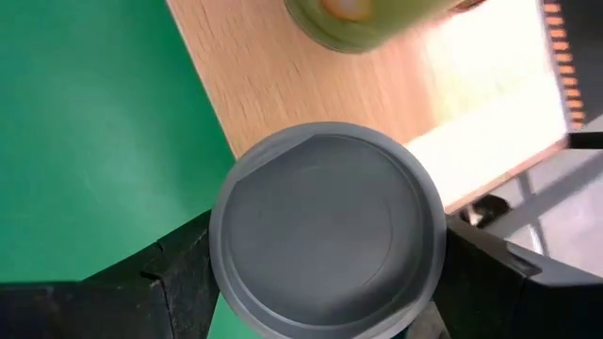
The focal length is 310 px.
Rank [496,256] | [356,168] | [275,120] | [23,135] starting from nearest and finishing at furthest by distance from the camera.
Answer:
[496,256]
[356,168]
[275,120]
[23,135]

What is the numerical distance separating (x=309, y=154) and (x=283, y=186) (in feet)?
0.04

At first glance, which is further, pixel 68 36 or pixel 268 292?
pixel 68 36

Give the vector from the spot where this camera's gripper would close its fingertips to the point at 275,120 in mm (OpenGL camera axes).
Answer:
(-22, 42, -38)

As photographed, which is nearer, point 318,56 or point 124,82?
point 318,56

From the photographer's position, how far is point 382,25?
0.11 meters

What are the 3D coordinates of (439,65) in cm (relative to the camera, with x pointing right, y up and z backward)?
(7.9, 5.9, -17.3)

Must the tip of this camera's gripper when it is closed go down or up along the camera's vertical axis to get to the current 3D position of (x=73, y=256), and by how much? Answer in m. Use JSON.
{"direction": "down", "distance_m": 0.052}

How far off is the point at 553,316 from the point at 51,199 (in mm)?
301

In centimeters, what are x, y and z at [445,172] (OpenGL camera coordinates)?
(8.5, -0.2, -17.8)

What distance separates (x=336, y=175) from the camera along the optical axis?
0.09 meters

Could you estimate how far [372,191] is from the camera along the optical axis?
9.5cm

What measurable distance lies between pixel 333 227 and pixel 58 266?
0.26 m

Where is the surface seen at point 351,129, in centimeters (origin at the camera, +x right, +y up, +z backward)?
(1.5, 1.1, -8.7)

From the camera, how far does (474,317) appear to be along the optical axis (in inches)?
2.94

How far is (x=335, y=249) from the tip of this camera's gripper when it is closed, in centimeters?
1.3

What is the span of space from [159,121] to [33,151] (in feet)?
0.30

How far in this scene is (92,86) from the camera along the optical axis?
0.24 meters

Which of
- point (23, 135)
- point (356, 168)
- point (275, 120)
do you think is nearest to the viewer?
point (356, 168)

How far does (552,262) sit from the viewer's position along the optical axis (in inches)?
2.62

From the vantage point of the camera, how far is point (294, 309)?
99mm

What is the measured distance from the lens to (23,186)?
231mm

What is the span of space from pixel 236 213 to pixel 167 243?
0.073ft

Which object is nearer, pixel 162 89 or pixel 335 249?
pixel 335 249

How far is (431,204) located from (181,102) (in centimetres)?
23.3

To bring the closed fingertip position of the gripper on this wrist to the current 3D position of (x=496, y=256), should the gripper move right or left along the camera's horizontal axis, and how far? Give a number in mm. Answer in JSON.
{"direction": "right", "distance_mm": 34}

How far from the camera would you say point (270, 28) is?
0.14 m
